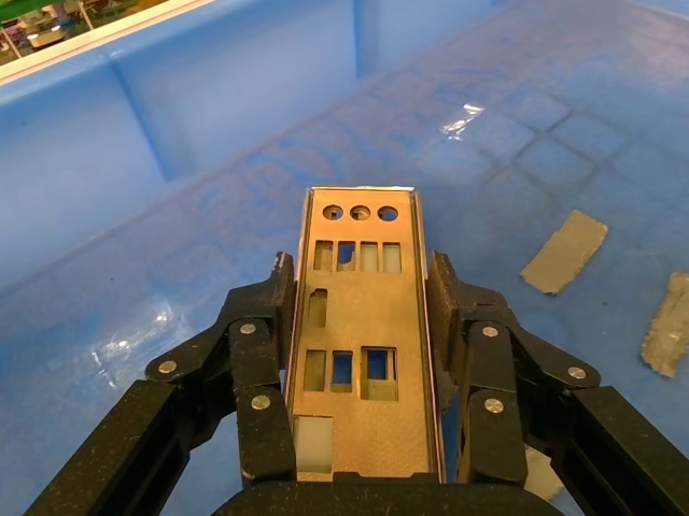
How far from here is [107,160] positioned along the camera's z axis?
0.644 ft

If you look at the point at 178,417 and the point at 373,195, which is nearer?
the point at 178,417

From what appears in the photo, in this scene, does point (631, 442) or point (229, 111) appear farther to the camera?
point (229, 111)

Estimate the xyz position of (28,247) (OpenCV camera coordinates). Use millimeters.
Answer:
(-134, -4, 196)

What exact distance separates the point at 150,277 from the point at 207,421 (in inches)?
3.92

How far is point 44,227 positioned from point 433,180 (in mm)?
169

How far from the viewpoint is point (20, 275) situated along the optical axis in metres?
0.199

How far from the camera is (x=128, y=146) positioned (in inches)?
7.83

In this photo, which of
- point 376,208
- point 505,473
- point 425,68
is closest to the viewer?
point 505,473

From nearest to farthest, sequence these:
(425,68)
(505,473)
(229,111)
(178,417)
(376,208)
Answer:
(505,473)
(178,417)
(376,208)
(229,111)
(425,68)

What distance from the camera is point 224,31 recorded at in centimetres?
19.8

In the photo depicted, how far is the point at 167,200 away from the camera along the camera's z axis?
22.0 cm

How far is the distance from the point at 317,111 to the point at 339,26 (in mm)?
43

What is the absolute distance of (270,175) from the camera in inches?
8.83

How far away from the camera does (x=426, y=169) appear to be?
0.719ft

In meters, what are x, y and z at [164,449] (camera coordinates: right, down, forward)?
(-0.036, 0.039, 0.092)

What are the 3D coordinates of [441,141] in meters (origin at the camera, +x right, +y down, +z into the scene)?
(0.048, -0.057, 0.230)

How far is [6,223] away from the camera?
185 millimetres

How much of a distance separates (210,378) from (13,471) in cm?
9.6

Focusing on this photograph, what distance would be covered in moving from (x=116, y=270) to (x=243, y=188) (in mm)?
66

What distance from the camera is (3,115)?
0.165 m

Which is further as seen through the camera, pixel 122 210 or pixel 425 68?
pixel 425 68

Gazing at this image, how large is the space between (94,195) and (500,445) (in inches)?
7.47
